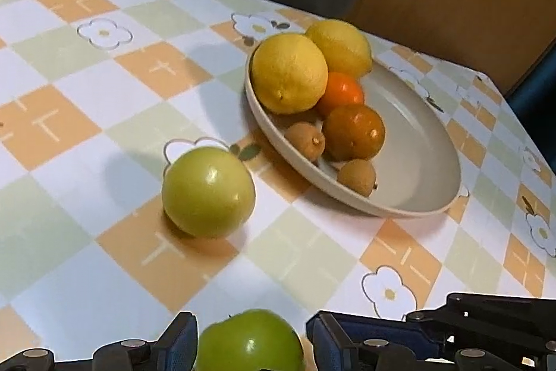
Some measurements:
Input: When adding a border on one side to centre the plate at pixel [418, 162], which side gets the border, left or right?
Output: right
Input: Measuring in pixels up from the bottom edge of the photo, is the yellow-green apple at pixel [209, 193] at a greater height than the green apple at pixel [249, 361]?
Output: yes
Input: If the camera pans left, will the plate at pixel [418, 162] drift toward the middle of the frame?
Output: no
